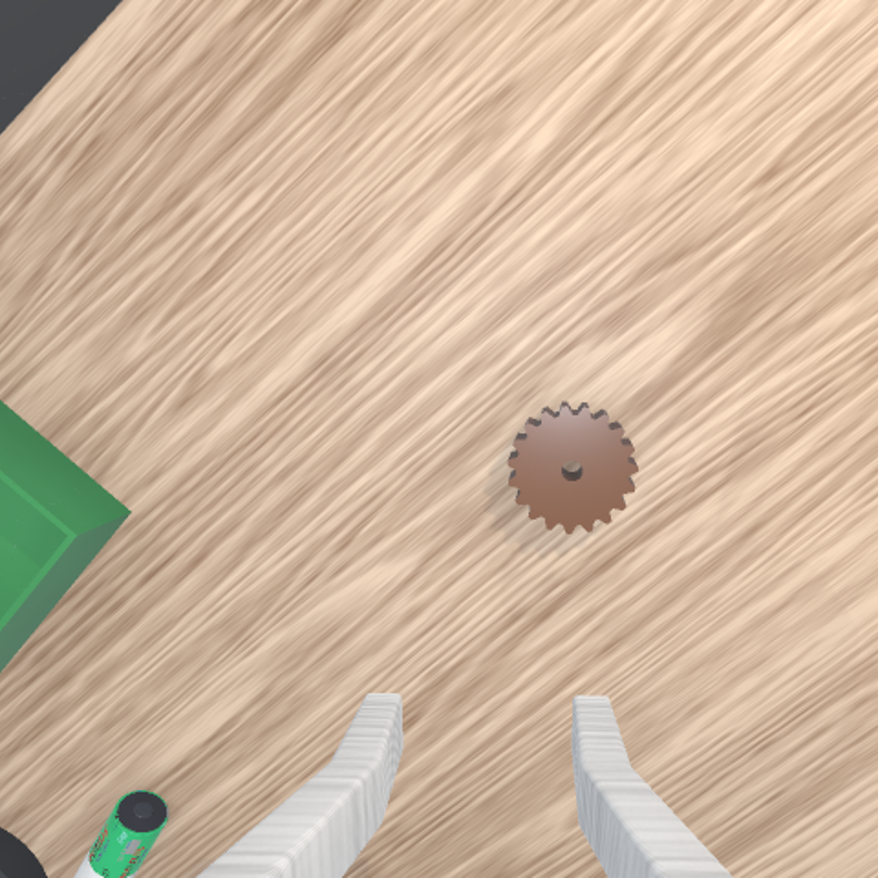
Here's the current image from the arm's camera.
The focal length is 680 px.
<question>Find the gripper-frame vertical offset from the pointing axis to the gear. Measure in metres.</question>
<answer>up 0.029 m</answer>
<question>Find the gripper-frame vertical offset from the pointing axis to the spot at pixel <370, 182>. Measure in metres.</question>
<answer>up 0.160 m</answer>
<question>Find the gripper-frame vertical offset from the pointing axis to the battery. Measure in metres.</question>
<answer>down 0.144 m</answer>
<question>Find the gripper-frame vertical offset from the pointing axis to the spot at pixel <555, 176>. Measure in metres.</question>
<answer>up 0.161 m</answer>
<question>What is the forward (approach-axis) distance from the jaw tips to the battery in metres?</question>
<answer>0.121 m</answer>
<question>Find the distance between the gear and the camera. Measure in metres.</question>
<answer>0.295 m</answer>
